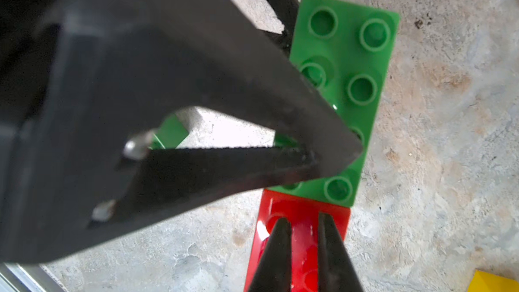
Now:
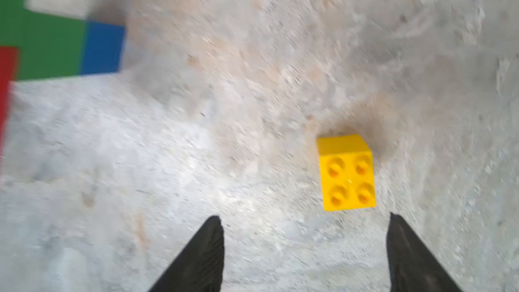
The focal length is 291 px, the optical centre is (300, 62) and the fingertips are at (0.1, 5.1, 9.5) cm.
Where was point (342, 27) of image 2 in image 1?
out of view
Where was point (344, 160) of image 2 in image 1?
out of view
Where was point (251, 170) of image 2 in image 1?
[402, 272]
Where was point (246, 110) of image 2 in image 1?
[422, 220]
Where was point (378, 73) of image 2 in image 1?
out of view
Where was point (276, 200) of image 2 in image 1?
out of view
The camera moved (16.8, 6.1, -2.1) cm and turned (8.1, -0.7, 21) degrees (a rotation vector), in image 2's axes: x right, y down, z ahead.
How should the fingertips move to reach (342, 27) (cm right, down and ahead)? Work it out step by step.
In image 1: out of view, so can't triangulate
Depth by eye ≈ 21.2 cm
Right of the camera ≈ 3.0 cm
Down from the camera ≈ -2.4 cm
Offset = (right, down, depth) − fingertips = (3.0, -2.4, 21.2) − (0.1, 5.1, 9.5) = (2.9, -7.5, 11.7) cm
Between the fingers? no
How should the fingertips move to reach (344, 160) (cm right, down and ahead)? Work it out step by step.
In image 1: out of view, so can't triangulate
Depth by eye ≈ 17.5 cm
Right of the camera ≈ 2.6 cm
Down from the camera ≈ 5.5 cm
Offset = (right, down, depth) − fingertips = (2.6, 5.5, 17.5) − (0.1, 5.1, 9.5) = (2.5, 0.4, 8.0) cm
Between the fingers? no
